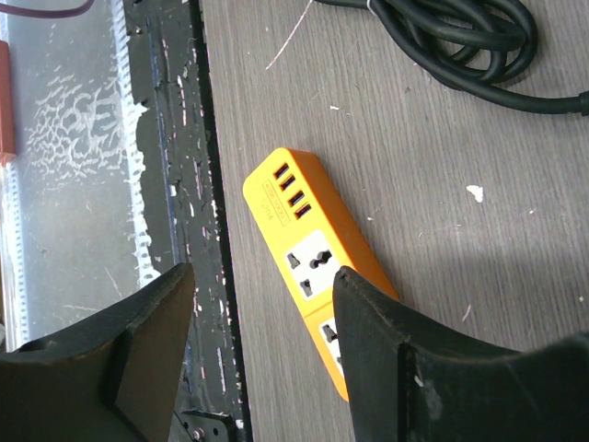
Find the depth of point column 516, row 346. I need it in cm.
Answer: 20.4
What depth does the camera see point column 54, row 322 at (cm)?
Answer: 53.9
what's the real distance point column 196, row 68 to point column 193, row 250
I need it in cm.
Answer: 16.4
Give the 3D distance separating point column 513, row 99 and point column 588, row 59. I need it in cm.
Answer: 4.0
